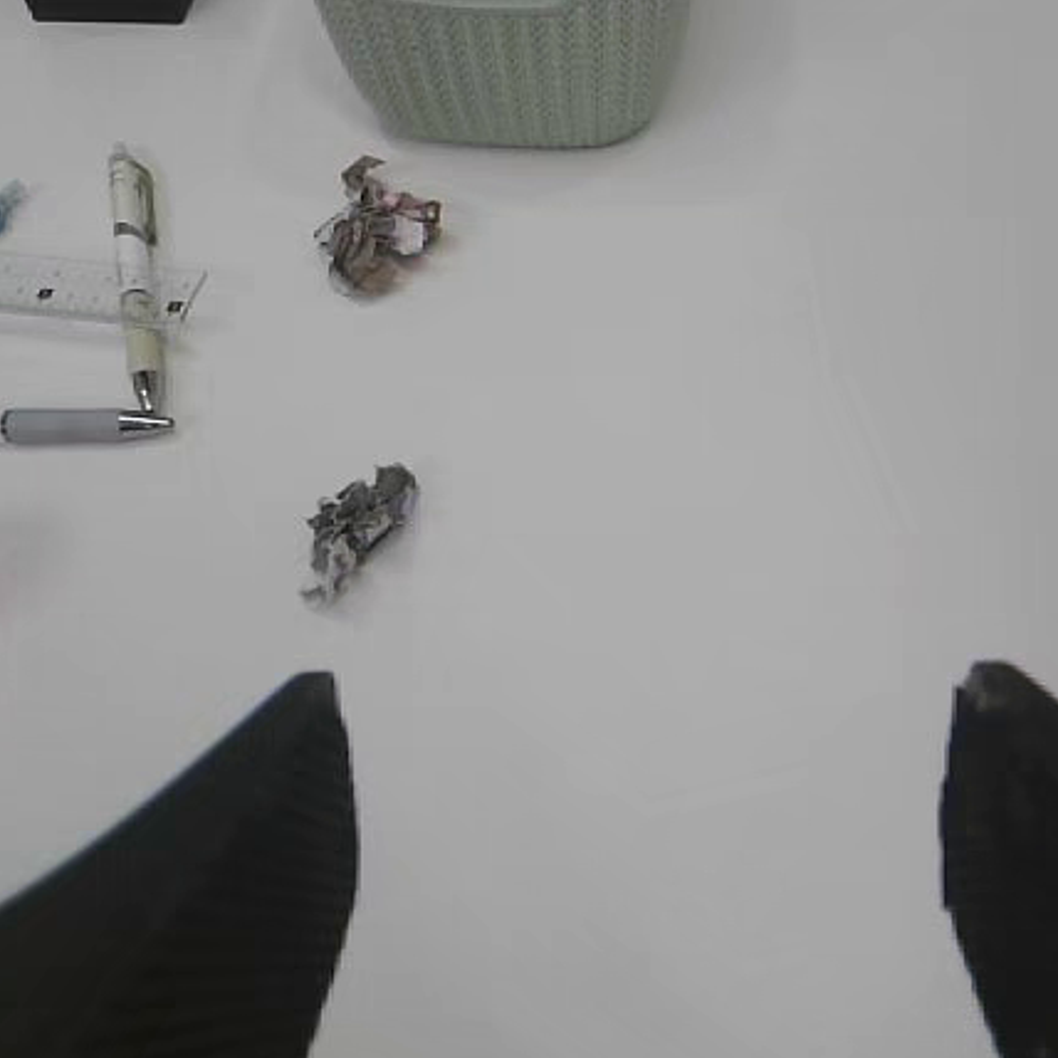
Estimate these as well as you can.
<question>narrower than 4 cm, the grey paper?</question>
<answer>Yes</answer>
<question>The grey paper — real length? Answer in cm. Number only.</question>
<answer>4.7</answer>
